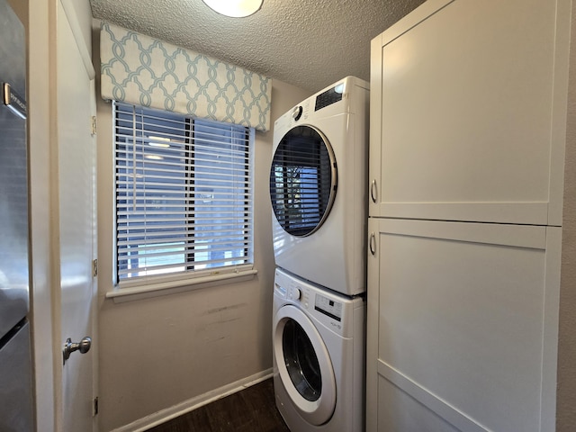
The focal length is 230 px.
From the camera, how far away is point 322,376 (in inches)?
43.8

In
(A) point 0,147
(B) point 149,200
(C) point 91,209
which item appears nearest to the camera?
(A) point 0,147

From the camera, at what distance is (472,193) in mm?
708

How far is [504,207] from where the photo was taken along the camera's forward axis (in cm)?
64

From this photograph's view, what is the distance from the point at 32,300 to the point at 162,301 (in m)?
1.13

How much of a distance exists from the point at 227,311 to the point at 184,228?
2.28 feet

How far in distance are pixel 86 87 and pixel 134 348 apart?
57.3 inches

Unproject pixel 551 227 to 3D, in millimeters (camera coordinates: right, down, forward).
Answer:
(638, 27, 566)

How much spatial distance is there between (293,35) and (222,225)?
1308 mm

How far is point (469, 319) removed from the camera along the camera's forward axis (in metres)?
0.72

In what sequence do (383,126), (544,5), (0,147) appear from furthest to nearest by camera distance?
(383,126)
(544,5)
(0,147)

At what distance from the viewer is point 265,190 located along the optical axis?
1.87 m

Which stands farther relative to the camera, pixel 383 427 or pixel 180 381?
pixel 180 381

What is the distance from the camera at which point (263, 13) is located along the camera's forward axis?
121 cm

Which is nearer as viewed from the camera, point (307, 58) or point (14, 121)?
point (14, 121)

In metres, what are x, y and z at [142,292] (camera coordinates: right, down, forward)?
(-0.89, 0.47, 1.43)

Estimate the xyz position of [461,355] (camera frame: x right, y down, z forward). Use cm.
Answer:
(54, 44, 73)

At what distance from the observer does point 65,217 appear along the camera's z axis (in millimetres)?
712

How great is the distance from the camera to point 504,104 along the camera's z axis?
639mm

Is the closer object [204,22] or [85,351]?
[85,351]

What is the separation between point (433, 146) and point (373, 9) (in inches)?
35.7

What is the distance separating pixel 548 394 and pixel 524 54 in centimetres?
86

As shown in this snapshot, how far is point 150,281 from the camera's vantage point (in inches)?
58.8
